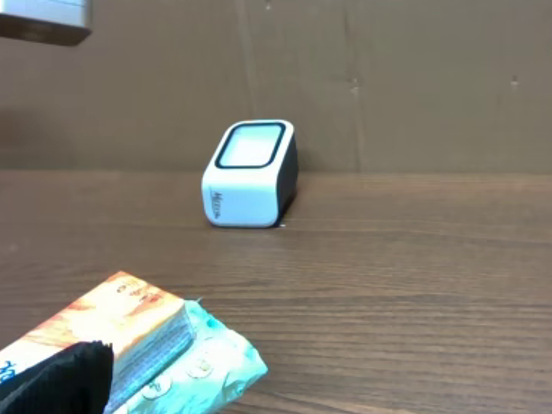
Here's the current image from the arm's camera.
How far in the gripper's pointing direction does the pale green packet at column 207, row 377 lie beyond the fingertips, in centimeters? 8.9 cm
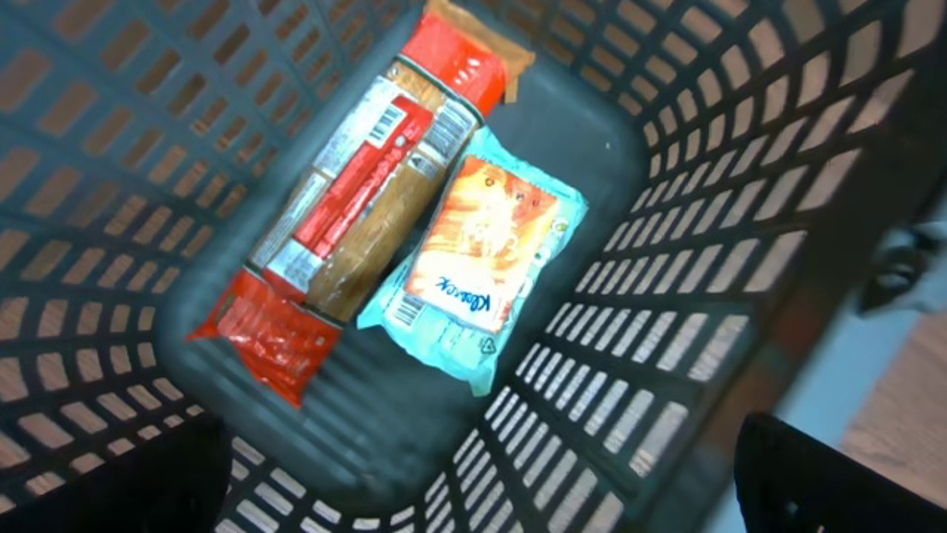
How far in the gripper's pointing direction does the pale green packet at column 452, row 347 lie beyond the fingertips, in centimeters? 13.2 cm
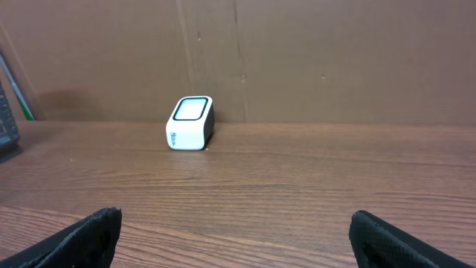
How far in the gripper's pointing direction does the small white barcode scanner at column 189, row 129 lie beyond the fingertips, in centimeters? 40.0 cm
